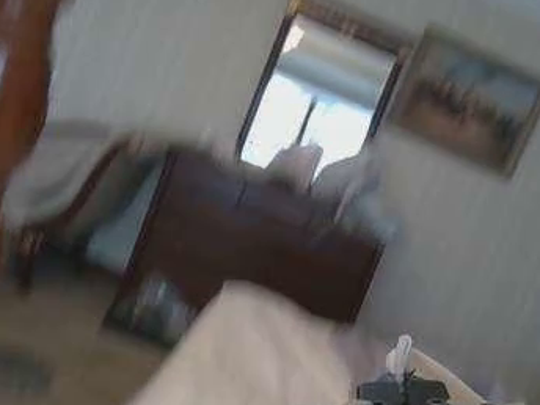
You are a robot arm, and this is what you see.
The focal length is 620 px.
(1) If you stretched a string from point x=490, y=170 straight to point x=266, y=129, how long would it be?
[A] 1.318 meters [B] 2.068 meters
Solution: A
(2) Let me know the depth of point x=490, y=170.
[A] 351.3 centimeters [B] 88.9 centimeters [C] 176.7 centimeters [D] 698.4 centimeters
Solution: A
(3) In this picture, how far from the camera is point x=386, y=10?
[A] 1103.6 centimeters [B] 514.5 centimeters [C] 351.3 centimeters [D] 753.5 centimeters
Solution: C
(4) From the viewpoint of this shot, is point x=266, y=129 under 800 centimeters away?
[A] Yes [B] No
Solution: A
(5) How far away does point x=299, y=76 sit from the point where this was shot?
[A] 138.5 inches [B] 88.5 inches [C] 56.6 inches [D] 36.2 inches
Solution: A
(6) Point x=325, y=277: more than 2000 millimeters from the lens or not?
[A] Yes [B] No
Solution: A
